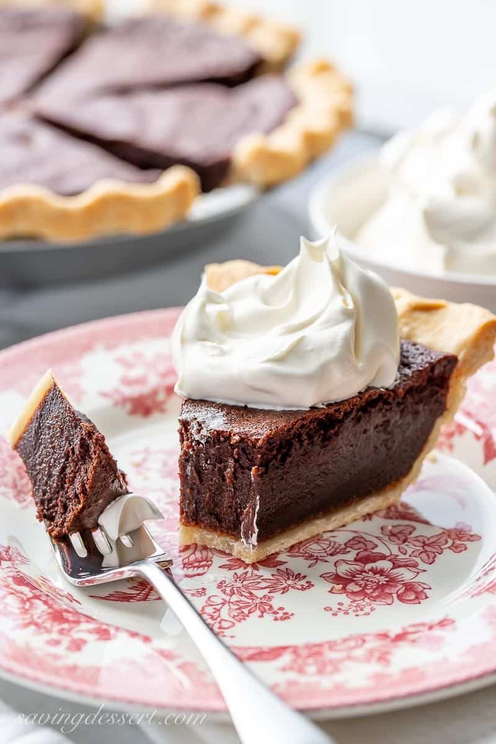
**Question:** How much length does the sliced pie wedge seen at (64, 460) have in mm? Roughly is fine. Just the number.
**Answer:** 40

**Question:** distance camera the slice of chocolate pie seen at (178, 121)
Report lengths in mm. Roughly is fine. Just the number.
**Answer:** 600

**Question:** Compute the real length of the swirl of whipped cream seen at (288, 335). Report lengths in mm. Roughly is fine. Just the number.
**Answer:** 59

**Question:** Could you tell me how far apart the swirl of whipped cream seen at (288, 335) and the slice of chocolate pie seen at (178, 121) really are in mm? Roughly is fine. Just the number.
**Answer:** 259

